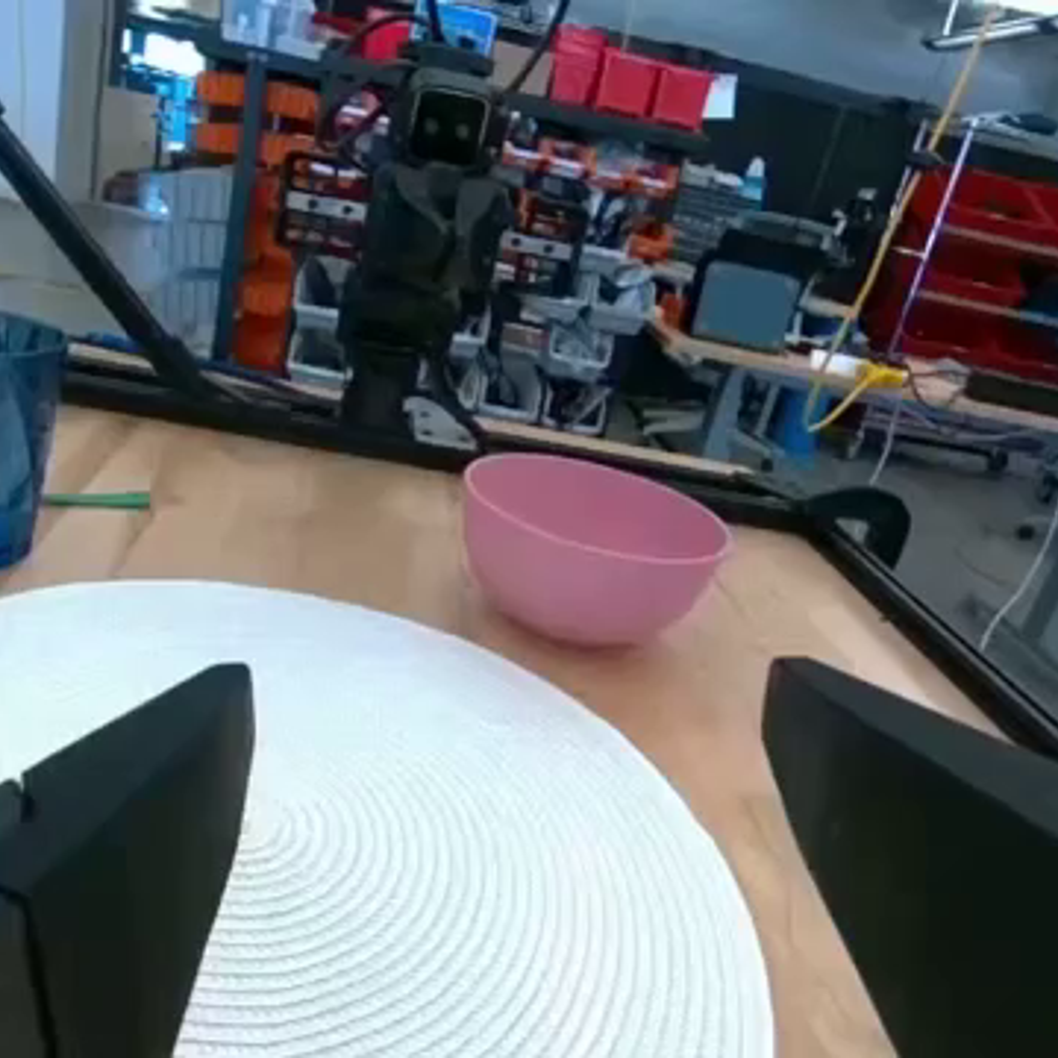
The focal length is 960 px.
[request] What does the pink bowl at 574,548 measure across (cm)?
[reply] That'd be about 12.6 cm.
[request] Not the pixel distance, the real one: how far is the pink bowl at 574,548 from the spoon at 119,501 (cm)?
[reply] approx 28.3 cm
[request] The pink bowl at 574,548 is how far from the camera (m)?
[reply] Estimated at 0.459 m.
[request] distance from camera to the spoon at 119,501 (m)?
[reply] About 0.577 m.
